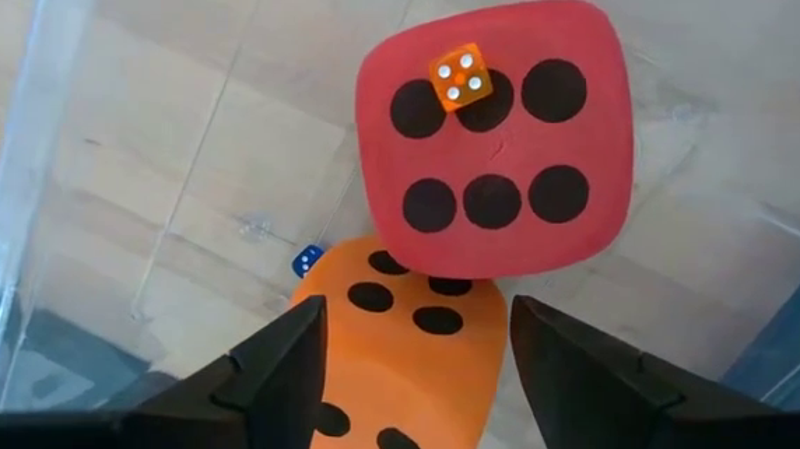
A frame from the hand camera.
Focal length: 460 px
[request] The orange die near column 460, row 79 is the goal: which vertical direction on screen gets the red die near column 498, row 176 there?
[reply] up
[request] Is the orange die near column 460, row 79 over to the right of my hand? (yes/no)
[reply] yes
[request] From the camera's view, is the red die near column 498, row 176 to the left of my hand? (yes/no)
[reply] no
